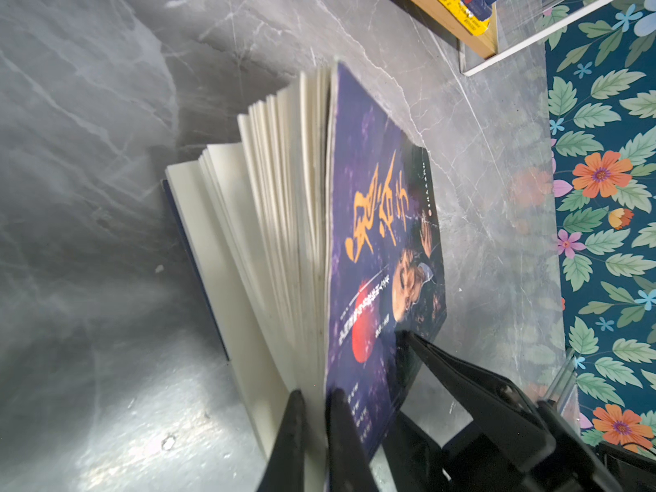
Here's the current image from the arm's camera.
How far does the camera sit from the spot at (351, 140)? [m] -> 0.113 metres
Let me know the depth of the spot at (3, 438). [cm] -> 8.9 centimetres
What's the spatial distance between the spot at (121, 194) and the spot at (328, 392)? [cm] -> 11.2 centimetres
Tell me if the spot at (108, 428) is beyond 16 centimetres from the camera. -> no
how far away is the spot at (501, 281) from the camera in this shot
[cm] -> 38.5 centimetres
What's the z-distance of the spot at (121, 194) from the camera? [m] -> 0.114 metres
